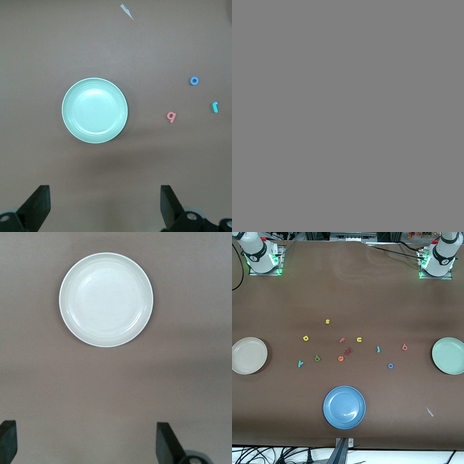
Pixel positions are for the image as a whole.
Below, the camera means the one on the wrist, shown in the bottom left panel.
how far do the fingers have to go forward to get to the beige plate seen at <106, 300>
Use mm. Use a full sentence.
The axial distance from the jaws to the beige plate seen at <106, 300> is 373 mm.

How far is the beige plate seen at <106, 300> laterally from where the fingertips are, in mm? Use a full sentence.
The left/right displacement of the beige plate seen at <106, 300> relative to the tool tip is 18 mm right.

